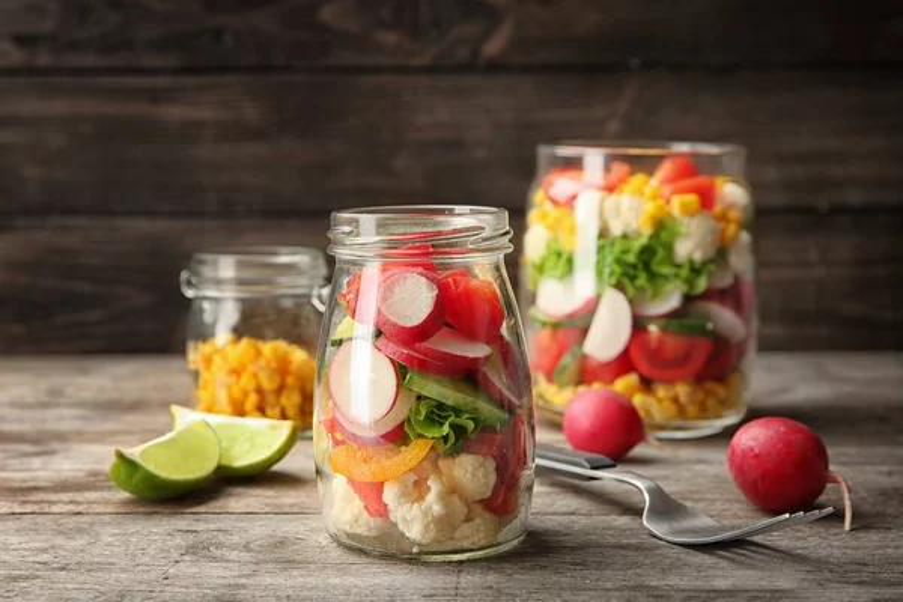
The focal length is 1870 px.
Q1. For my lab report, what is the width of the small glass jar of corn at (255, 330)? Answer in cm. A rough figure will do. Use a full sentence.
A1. The true width of the small glass jar of corn at (255, 330) is 6 centimeters.

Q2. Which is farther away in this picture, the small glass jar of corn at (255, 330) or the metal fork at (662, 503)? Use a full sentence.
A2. Between the small glass jar of corn at (255, 330) and the metal fork at (662, 503), the object deeper in the scene is the small glass jar of corn.

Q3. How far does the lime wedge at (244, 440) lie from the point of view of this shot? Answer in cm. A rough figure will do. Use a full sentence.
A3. The depth of the lime wedge at (244, 440) is 77 centimeters.

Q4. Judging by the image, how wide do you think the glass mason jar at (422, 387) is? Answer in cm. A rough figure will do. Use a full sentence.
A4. The physical width of the glass mason jar at (422, 387) comes out to 7 centimeters.

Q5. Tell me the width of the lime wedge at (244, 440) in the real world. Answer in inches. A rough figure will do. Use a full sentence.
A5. Measured across, the lime wedge at (244, 440) comes to 1 inch.

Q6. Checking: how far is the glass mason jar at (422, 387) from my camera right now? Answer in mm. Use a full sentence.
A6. The glass mason jar at (422, 387) is at a depth of 633 millimeters.

